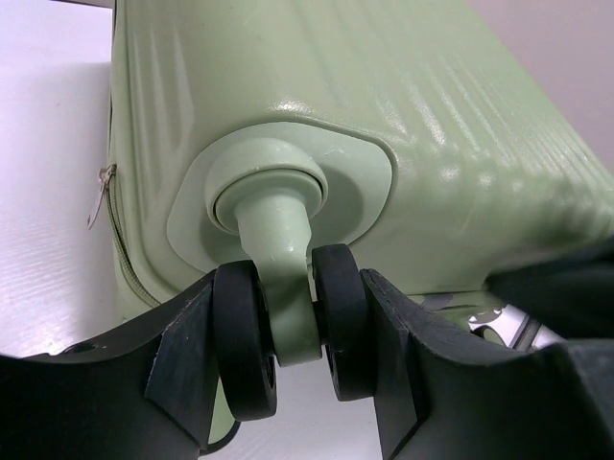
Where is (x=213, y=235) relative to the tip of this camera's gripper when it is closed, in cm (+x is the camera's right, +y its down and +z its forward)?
(-3.5, -1.6, 1.1)

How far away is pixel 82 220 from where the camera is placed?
1.058ft

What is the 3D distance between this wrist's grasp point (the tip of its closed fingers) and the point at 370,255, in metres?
0.058

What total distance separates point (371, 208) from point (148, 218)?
0.322ft

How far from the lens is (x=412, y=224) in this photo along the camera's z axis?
182mm

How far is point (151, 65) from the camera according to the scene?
0.179 m

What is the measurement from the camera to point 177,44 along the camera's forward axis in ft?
0.533

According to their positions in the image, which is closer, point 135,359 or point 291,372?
point 135,359

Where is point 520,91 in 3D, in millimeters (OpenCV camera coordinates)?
(151, -103, 266)

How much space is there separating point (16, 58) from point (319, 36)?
0.382 meters

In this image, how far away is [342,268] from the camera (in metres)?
0.122

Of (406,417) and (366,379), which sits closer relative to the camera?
(406,417)

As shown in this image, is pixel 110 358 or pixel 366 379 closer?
pixel 110 358

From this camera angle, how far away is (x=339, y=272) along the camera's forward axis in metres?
0.121

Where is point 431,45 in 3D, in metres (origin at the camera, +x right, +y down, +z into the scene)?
(0.077, -0.120, 0.236)

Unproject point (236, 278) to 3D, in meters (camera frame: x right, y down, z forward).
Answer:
(-0.024, 0.014, 0.121)

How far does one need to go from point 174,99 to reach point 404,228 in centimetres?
11.9

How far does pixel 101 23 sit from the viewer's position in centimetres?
48.6

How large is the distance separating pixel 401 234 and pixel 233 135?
0.314 ft

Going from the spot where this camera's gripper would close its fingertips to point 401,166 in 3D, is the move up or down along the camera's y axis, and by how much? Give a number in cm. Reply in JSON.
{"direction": "up", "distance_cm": 4.6}

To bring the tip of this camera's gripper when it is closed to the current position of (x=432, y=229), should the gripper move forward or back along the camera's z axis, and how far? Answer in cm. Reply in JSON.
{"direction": "forward", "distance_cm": 3.9}

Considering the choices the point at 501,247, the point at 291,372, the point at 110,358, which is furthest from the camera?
the point at 291,372

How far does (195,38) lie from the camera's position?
0.515ft

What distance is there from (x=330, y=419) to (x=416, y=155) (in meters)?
0.260

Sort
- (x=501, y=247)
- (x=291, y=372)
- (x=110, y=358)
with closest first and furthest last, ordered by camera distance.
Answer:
(x=110, y=358) → (x=501, y=247) → (x=291, y=372)

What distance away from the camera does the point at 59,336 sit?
265mm

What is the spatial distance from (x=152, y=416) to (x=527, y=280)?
0.232m
